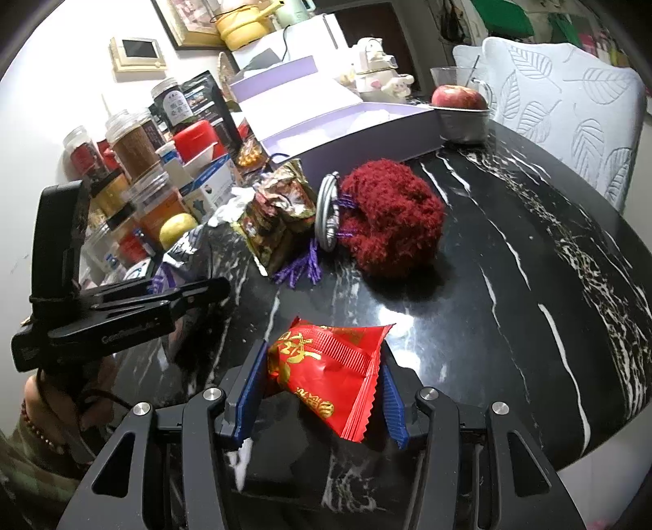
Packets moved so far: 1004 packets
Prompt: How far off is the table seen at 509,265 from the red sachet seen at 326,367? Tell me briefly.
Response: Roughly 137mm in a straight line.

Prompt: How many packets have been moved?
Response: 1004 packets

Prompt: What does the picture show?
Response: A gripper with blue pads is around a red packet with gold markings over a cluttered, glossy black marbled table, with jars, an open box, a dark red fuzzy item and a white chair beyond.

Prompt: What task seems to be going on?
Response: The gripper seems to be picking up or placing a small red packet.

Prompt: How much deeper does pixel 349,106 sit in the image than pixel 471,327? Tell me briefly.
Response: About 285mm.

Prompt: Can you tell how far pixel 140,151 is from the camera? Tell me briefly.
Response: Estimated at 261mm.

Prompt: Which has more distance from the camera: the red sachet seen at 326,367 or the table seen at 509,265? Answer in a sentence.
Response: I think the table.

